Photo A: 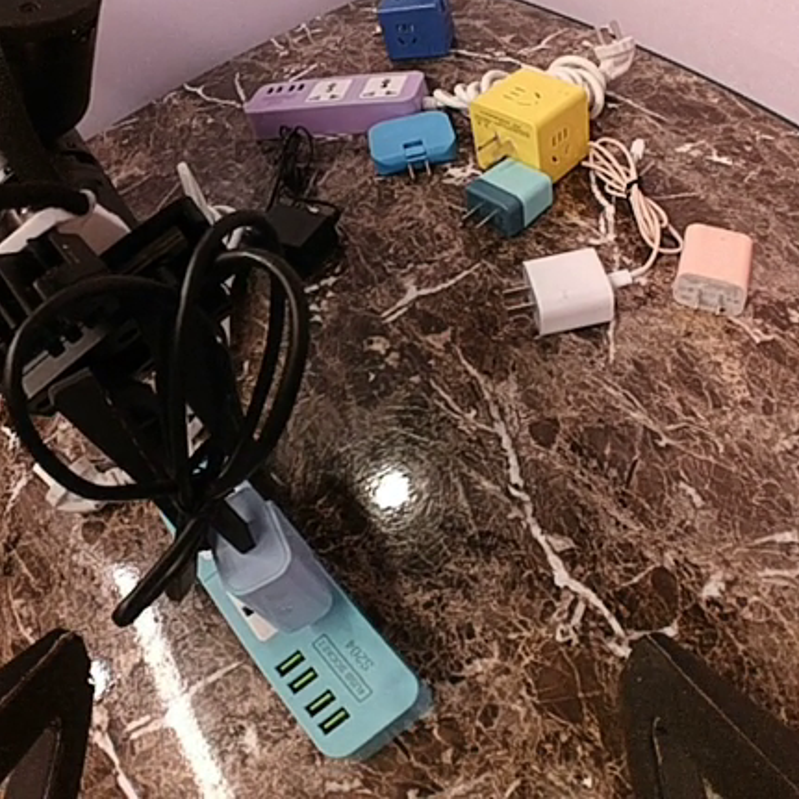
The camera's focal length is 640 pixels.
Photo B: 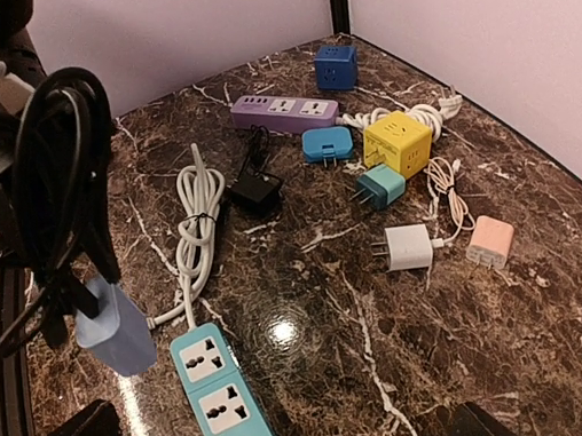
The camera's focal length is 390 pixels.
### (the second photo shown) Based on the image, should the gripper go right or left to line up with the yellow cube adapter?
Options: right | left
right

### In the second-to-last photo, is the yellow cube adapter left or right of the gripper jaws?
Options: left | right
right

